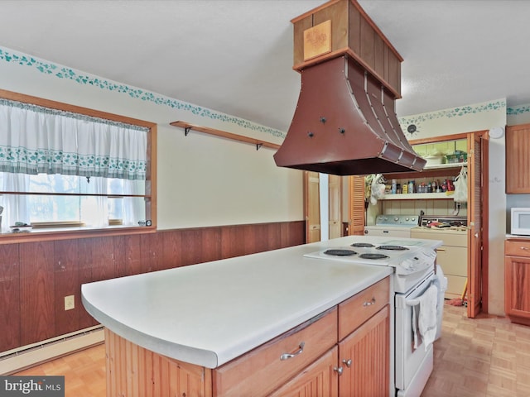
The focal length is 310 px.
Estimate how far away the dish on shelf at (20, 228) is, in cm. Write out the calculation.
Edge pixels: (9, 227), (32, 227)
True span ≈ 16.2 cm
Apparent span = 32 - 9 = 23 px
Distance from the camera = focal length × true span / apparent span = 310 × 16.2 / 23 = 218.3 cm
